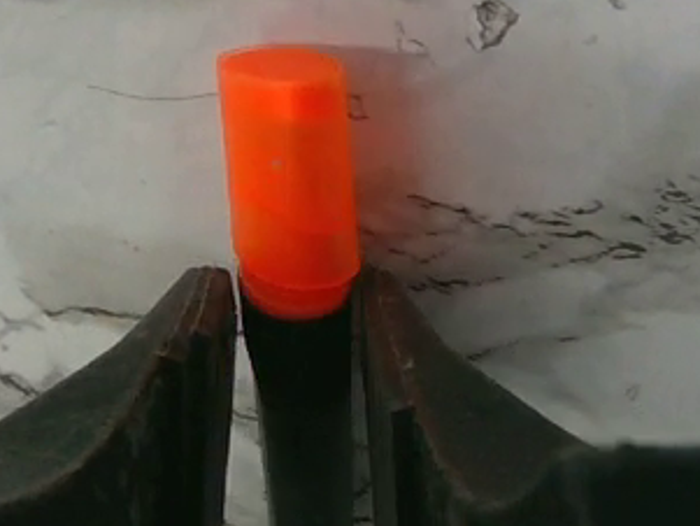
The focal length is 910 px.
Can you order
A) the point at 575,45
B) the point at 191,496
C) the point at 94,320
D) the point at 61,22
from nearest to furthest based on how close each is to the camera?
the point at 191,496 < the point at 575,45 < the point at 61,22 < the point at 94,320

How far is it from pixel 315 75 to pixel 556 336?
0.195 feet

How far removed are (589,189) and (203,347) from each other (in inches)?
2.51

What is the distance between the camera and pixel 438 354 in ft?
0.341

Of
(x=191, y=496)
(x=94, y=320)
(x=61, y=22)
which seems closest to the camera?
(x=191, y=496)

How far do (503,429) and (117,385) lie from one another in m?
0.039

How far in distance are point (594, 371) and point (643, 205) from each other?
30mm

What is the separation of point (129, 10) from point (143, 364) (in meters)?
0.071

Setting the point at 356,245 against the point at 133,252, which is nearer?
the point at 356,245

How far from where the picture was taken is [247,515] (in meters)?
0.187

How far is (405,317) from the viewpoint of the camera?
118 mm

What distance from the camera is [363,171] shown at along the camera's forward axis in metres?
0.148

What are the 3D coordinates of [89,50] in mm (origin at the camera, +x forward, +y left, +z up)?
(152, 44, 36)

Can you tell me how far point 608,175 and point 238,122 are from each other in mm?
56

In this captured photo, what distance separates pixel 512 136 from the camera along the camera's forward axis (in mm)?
138

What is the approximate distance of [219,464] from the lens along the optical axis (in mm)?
132

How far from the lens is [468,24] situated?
0.133 meters

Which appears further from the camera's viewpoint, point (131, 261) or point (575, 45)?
point (131, 261)

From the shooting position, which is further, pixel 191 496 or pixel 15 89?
pixel 15 89

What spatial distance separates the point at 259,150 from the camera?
12.7cm

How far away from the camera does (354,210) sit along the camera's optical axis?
139mm

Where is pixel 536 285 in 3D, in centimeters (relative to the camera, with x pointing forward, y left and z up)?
(14.8, -3.0, -0.3)

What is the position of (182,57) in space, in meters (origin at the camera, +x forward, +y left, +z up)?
(0.148, 0.028, 0.034)
